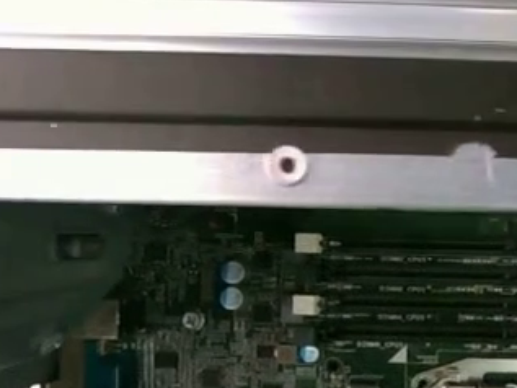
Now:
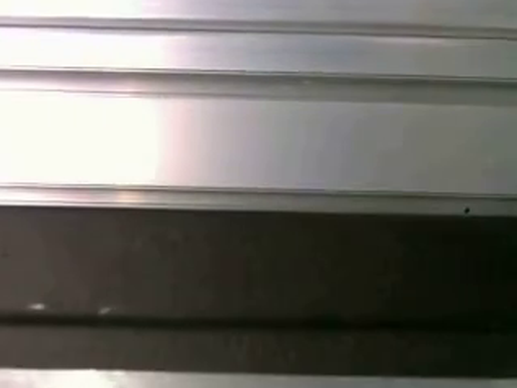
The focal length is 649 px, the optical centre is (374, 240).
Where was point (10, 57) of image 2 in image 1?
[199, 25]
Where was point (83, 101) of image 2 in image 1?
hidden
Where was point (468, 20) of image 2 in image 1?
out of view
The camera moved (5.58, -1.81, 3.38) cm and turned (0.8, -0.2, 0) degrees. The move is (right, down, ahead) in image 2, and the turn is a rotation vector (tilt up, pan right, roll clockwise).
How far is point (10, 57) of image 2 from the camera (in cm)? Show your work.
Match in image 1: (199, 25)
Lens distortion: small
Corrected for the turn = (199, 25) rotated by (-0.8, 0.2, 0) degrees = (202, 35)
Shift in x = 202 - 10 = 192 px
Pixels from centre = 202 - 374 = -172 px
Depth = (focal length · move right - pixels from centre · move ahead) / shift = (649 · 5.58 - (-172) · 3.38) / 192 = (3621.42 - (-581.36)) / 192 = 4202.78 / 192 = 21.9 cm
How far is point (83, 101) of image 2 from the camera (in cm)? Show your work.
Match in image 1: hidden, so can't triangulate
Estimated depth ≈ 22.0 cm
